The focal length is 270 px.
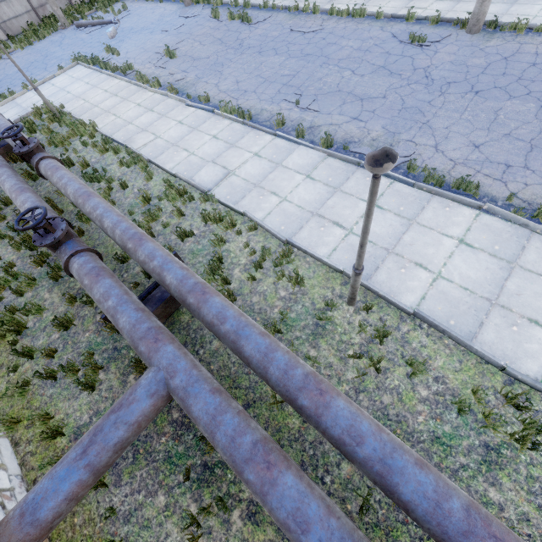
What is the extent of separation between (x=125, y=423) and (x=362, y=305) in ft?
14.3

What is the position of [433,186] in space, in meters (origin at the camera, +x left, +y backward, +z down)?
(-3.92, -6.56, -2.04)

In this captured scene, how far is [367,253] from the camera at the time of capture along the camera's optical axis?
19.3ft

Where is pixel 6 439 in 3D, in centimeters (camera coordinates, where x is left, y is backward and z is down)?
(494, -505, 315)

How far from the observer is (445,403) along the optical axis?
14.0ft

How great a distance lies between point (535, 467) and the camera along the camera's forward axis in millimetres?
3713

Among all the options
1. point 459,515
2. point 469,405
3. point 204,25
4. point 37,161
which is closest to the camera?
point 459,515

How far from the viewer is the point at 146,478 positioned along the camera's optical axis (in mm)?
4406

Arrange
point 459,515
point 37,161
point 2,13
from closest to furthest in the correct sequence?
point 459,515 → point 37,161 → point 2,13

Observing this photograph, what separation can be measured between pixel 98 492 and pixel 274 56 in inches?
597

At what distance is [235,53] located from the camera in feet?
41.3

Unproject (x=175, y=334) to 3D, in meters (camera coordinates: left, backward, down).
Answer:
(1.99, -5.66, 1.32)

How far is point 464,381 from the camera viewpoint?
172 inches

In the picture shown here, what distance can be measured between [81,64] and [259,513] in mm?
21552

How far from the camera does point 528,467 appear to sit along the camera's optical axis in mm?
3725

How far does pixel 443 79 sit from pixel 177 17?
17.0 m

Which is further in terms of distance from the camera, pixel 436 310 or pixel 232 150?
pixel 232 150

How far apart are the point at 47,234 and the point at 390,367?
7238 millimetres

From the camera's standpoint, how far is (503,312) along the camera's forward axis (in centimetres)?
481

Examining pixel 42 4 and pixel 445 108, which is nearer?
pixel 445 108

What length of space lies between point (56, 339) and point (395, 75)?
41.8 feet

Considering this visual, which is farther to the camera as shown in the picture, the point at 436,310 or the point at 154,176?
the point at 154,176

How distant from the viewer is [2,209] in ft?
29.8
